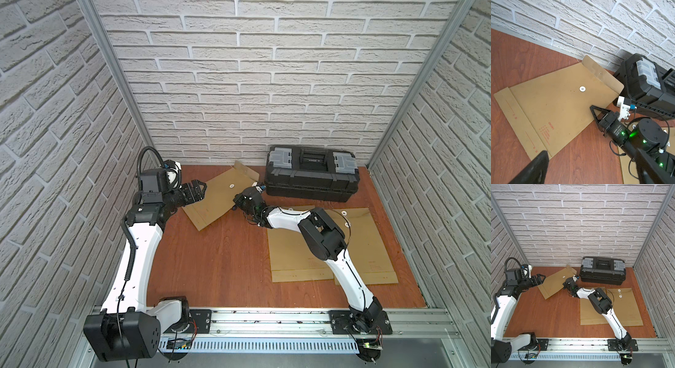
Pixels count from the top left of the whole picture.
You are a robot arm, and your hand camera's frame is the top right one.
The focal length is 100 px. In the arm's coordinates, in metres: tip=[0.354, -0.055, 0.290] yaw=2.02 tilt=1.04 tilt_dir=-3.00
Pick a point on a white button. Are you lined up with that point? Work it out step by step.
White button: at (582, 89)
Spot straight below the gripper: (551, 154)
Error right in the image ≈ 0.086 m
Error up in the image ≈ 0.233 m
Image right, in the arm's axes = (cos(yaw), sin(yaw)) = (cos(2.02), sin(2.02)) = (-0.434, 0.901)
Image up, in the arm's axes = (-sin(yaw), cos(yaw)) = (-0.901, -0.434)
Move = error right × image right + error up × image up = 0.086 × (-0.434, 0.901) + 0.233 × (-0.901, -0.434) = (-0.247, -0.024) m
Target = tip + move = (0.354, -0.055) + (-0.247, -0.024) = (0.107, -0.079) m
Distance to move = √((-0.247)² + (-0.024)²) = 0.248 m
Lined up (within 0.02 m)? 0.248 ≥ 0.02, so no
